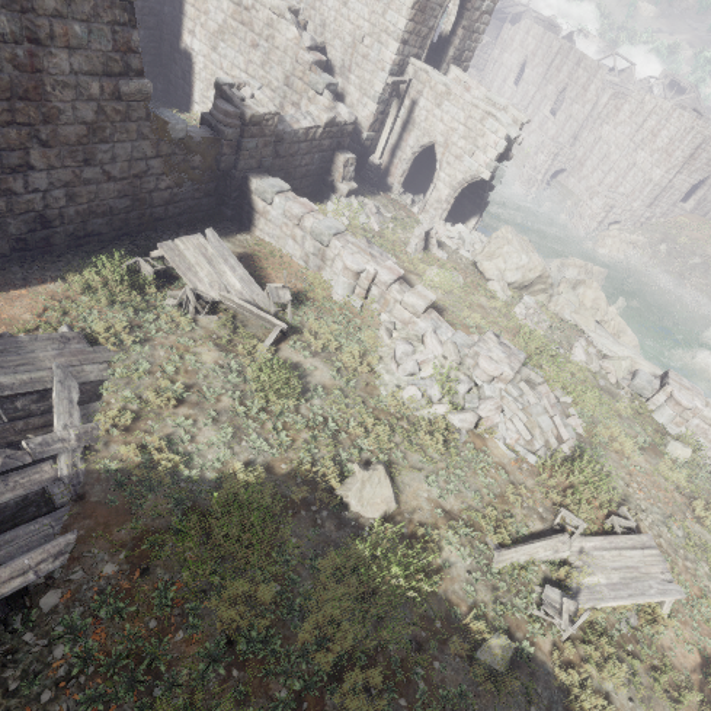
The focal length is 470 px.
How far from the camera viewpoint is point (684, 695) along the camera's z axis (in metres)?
7.66

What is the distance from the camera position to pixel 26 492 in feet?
23.5

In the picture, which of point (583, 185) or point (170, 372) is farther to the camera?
point (583, 185)

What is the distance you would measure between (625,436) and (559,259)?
17.9 metres

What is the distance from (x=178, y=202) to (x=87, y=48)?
4531 millimetres

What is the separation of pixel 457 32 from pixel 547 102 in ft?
106

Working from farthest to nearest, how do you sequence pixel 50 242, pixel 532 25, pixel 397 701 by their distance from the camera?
pixel 532 25
pixel 50 242
pixel 397 701

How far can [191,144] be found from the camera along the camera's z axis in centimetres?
1270

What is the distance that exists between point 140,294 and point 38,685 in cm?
790

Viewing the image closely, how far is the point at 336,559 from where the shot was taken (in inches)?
304

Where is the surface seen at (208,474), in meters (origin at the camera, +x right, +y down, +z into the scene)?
(-2.56, 2.11, 8.44)

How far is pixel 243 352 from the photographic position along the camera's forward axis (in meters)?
10.9

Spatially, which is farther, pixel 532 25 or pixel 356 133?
pixel 532 25

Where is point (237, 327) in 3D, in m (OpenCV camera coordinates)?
(-2.81, -0.67, 11.55)

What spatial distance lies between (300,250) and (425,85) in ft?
37.4

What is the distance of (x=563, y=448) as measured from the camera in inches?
454

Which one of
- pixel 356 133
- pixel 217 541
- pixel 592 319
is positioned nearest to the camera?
pixel 217 541

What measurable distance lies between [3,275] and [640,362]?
2003 cm

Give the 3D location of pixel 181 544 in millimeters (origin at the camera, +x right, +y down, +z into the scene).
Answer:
(-2501, 2747, 6966)

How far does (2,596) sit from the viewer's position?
6171mm

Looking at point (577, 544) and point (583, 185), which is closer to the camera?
point (577, 544)

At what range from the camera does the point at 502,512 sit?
9572 millimetres

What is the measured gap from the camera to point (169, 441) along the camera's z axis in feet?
28.5
